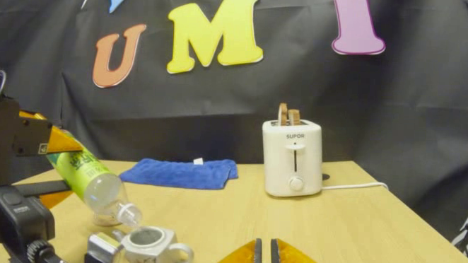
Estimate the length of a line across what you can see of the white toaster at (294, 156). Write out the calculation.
Actual size ≈ 12.2 cm
Opposite edges: (264, 158), (322, 156)
Size in the image = √((322 - 264)² + (158 - 156)²) = 58 px
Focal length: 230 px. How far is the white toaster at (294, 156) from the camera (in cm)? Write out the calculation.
Distance from the camera = focal length × actual size / size in the image = 230 × 12.2 / 58 = 48.4 cm
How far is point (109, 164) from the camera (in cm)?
82.6
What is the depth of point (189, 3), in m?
0.674
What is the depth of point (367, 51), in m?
0.555
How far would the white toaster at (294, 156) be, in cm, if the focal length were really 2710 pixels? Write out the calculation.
Distance from the camera = focal length × actual size / size in the image = 2710 × 12.2 / 58 = 570.0 cm
